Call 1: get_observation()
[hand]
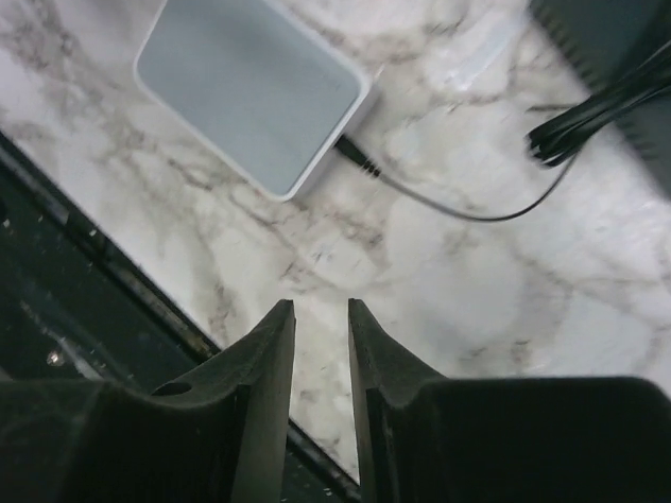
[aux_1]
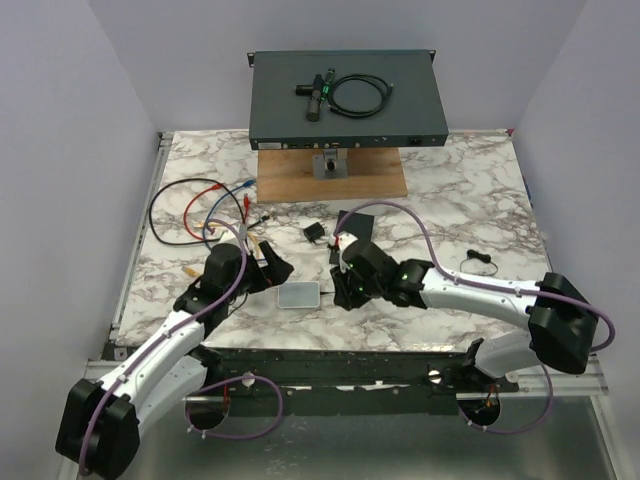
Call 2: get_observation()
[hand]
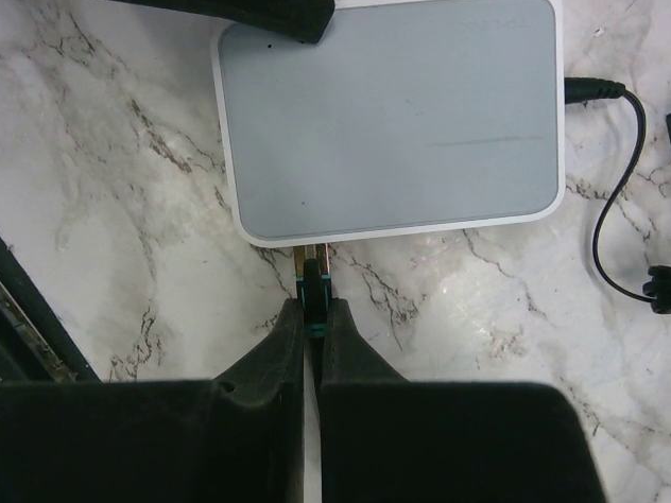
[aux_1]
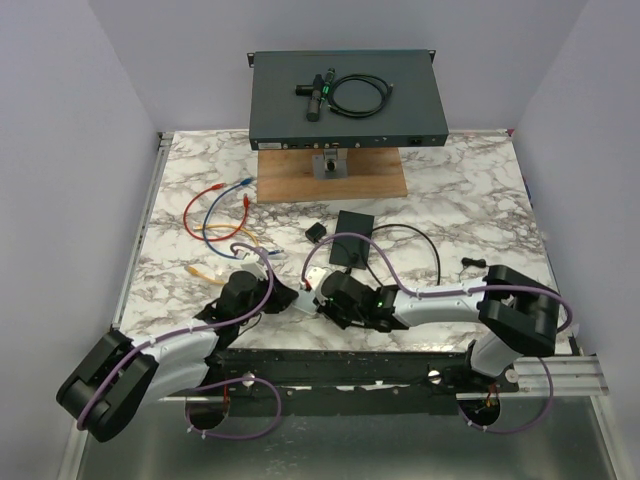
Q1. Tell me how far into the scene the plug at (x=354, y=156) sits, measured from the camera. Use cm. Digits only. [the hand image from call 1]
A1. 18.9

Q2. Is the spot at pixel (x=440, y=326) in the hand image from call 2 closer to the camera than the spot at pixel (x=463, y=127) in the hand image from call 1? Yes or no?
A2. Yes

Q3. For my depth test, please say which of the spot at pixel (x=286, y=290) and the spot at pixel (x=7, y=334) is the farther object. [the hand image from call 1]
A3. spot at pixel (x=7, y=334)

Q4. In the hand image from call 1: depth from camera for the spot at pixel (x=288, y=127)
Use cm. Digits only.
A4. 18.5

